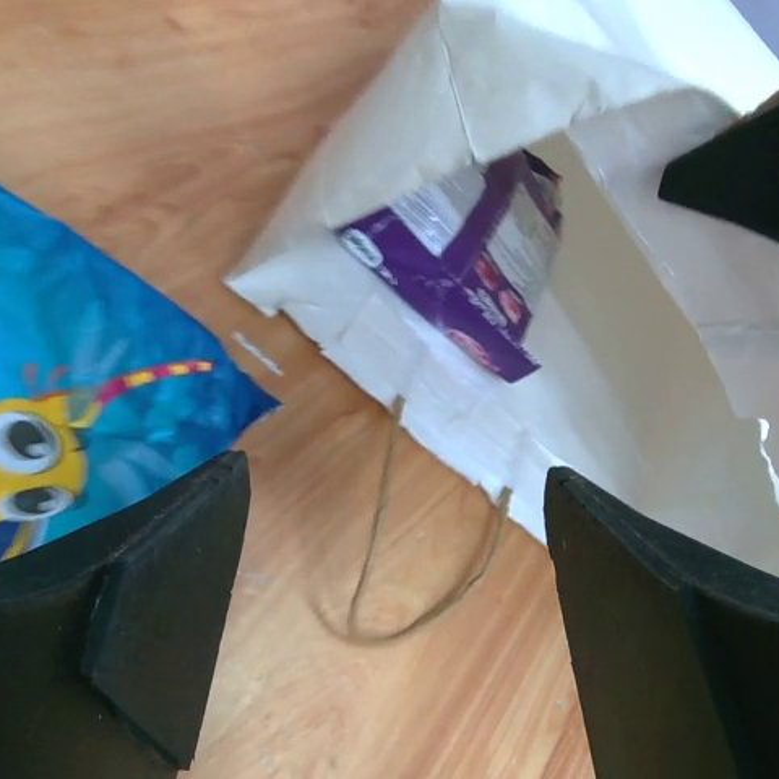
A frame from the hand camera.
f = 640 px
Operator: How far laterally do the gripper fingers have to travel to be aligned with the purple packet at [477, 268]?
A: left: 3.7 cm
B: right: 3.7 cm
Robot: B
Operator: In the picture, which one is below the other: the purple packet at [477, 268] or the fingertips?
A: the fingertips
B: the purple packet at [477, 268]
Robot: A
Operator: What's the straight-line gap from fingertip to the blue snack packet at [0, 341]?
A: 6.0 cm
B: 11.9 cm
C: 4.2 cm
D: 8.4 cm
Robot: B
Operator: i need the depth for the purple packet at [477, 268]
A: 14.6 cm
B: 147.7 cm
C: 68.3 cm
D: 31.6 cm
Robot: D
